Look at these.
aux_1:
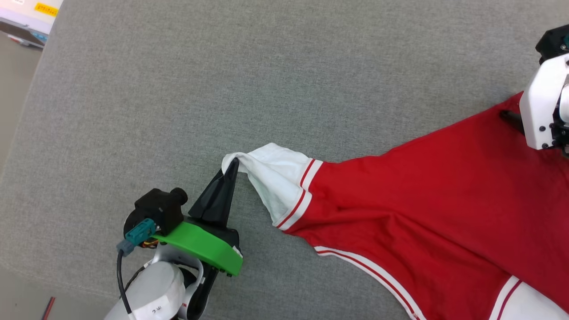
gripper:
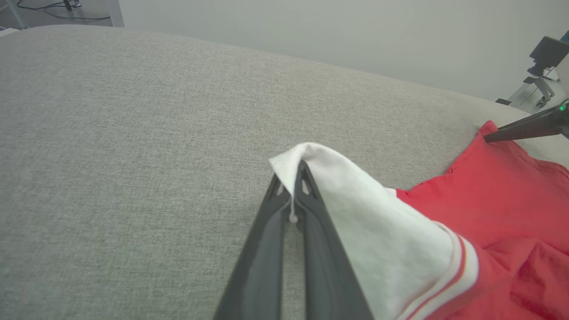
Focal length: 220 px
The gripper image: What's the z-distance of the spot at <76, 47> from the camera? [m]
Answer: 0.244m
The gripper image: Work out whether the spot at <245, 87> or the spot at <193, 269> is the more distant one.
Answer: the spot at <245, 87>
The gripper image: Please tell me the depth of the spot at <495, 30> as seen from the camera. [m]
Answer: 0.544m
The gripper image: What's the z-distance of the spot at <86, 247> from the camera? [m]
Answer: 0.119m
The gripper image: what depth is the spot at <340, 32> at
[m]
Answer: 0.541m
